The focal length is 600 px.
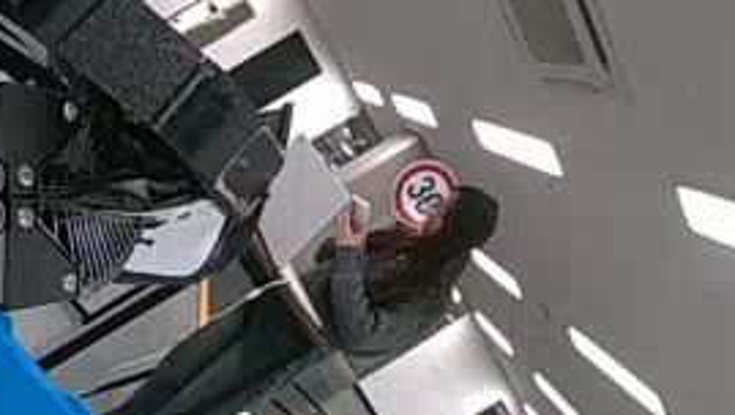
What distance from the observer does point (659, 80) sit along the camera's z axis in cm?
280.2

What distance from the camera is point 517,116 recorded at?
4.425 meters

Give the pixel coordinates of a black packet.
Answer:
(151, 192)

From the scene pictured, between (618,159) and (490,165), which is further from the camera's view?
(490,165)

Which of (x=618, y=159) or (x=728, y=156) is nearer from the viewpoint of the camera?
(x=728, y=156)

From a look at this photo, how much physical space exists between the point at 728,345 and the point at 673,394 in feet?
3.951

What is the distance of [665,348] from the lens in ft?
14.075

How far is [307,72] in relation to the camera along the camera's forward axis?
28.123ft

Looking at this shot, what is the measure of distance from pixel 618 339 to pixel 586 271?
65.4 centimetres

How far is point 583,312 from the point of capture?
5.310m

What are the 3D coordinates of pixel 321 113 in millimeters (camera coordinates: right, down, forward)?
(-698, -1393, 8689)

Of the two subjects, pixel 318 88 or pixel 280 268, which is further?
pixel 318 88

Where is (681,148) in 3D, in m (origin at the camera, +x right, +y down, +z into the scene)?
(1.499, -0.284, 2.928)

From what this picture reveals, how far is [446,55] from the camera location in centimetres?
502.7

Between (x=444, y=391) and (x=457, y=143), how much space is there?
436.8 centimetres

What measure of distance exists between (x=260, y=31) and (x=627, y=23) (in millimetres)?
6307

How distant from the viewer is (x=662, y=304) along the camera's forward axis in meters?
3.975

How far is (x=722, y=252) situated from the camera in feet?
10.233
